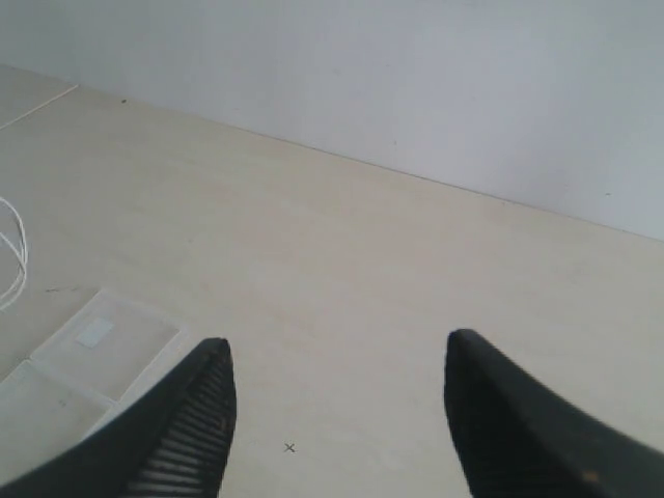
Q: Tell me the distance from the camera to the spot at x=304, y=366. Reply in plain English.
A: The spot at x=304, y=366 appears at a camera distance of 479 millimetres.
Q: which of the spot at x=197, y=19 and the case seen at x=73, y=379 does the camera see from farther away
Reply in plain English.
A: Measured from the camera, the farther of the spot at x=197, y=19 and the case seen at x=73, y=379 is the spot at x=197, y=19.
Q: If I drew a straight line from the spot at x=520, y=198 to the spot at x=603, y=31, how long would it be? Reply in plain English.
A: Straight-line distance, the spot at x=520, y=198 to the spot at x=603, y=31: 220 millimetres.
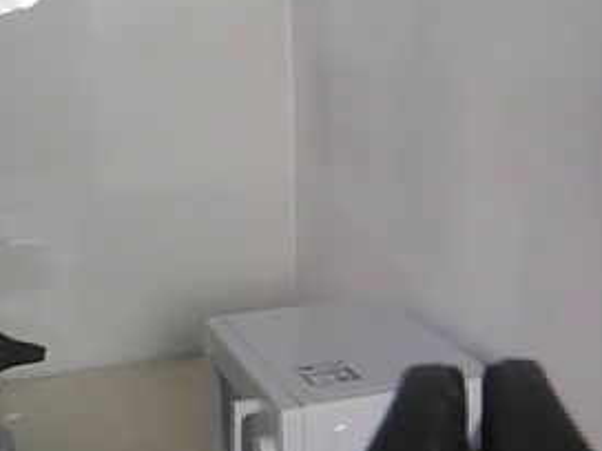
Q: Tell me the distance from the camera to the spot at x=151, y=140. Reply in plain English.
A: The spot at x=151, y=140 appears at a camera distance of 2176 millimetres.
Q: which of the spot at x=226, y=427 and the white microwave seen at x=315, y=407 does the camera see from farther away
Reply in plain English.
A: Measured from the camera, the farther of the spot at x=226, y=427 and the white microwave seen at x=315, y=407 is the spot at x=226, y=427.
Q: If I drew a straight line from the spot at x=226, y=427 to the white microwave seen at x=315, y=407, how long would it be? Reply in plain English.
A: Straight-line distance, the spot at x=226, y=427 to the white microwave seen at x=315, y=407: 239 millimetres.
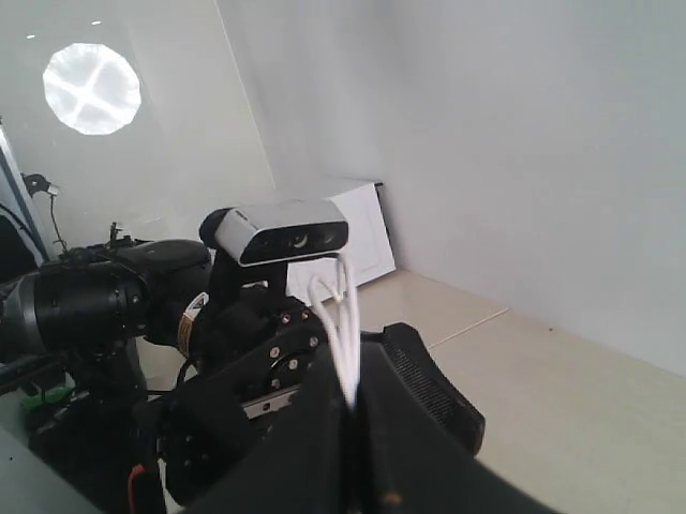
Q: Tell me the distance from the camera to the spot at x=128, y=223. Reply in plain English.
A: The spot at x=128, y=223 appears at a camera distance of 2015 millimetres.
Q: which of the spot at x=679, y=272 and the spot at x=440, y=42 does the camera see from farther away
Reply in plain English.
A: Measured from the camera, the farther of the spot at x=679, y=272 and the spot at x=440, y=42 is the spot at x=440, y=42.
Q: If I drew a straight line from the spot at x=128, y=223 to the spot at x=440, y=42, how long would it be? Reply in plain English.
A: Straight-line distance, the spot at x=128, y=223 to the spot at x=440, y=42: 1488 millimetres.
